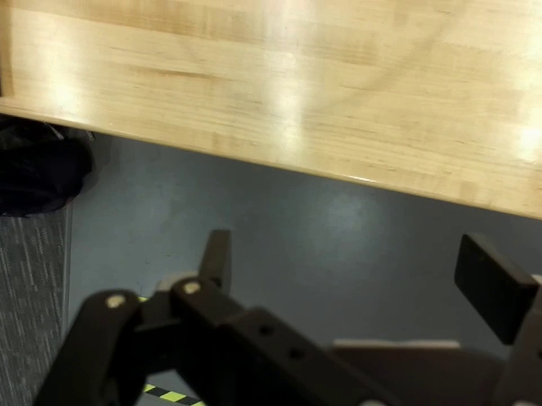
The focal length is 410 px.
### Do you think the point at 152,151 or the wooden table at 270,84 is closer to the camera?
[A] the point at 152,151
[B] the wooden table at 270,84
[B] the wooden table at 270,84

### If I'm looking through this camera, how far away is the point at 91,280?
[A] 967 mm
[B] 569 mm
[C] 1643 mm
[C] 1643 mm

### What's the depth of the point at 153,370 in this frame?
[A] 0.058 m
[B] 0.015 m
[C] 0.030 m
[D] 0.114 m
[D] 0.114 m

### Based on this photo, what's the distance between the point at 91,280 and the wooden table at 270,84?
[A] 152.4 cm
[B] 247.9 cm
[A] 152.4 cm

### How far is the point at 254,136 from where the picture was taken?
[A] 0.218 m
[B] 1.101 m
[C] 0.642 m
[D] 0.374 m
[D] 0.374 m

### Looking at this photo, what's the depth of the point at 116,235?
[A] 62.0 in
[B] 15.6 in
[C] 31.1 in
[A] 62.0 in

